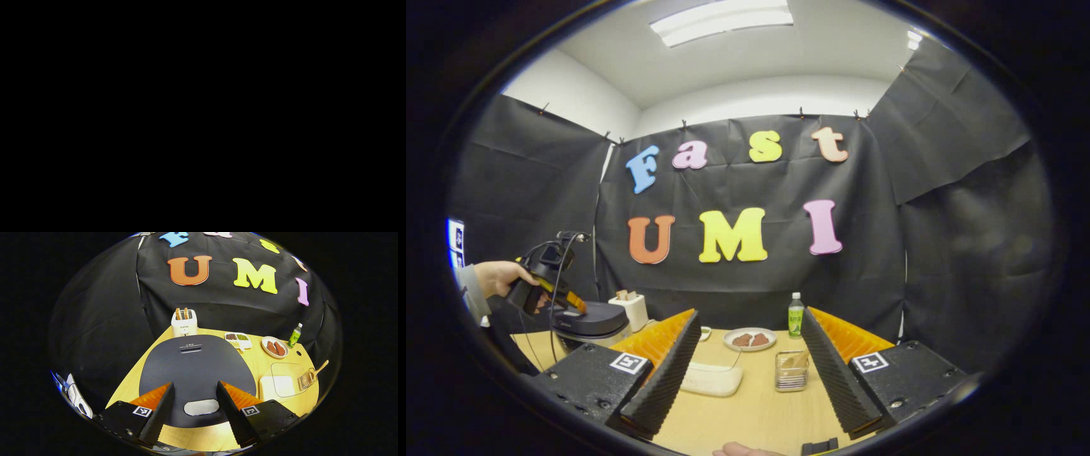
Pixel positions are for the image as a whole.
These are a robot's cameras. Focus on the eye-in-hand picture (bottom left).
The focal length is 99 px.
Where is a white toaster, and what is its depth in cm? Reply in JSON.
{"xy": [184, 322], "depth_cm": 42.9}
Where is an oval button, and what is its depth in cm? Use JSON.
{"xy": [201, 407], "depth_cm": 10.5}
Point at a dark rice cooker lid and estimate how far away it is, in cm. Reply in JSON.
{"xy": [196, 369], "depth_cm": 16.7}
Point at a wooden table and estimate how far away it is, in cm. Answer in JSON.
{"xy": [258, 369], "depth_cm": 37.8}
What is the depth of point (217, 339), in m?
0.230
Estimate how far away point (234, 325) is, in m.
0.734
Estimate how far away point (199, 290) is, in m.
0.604
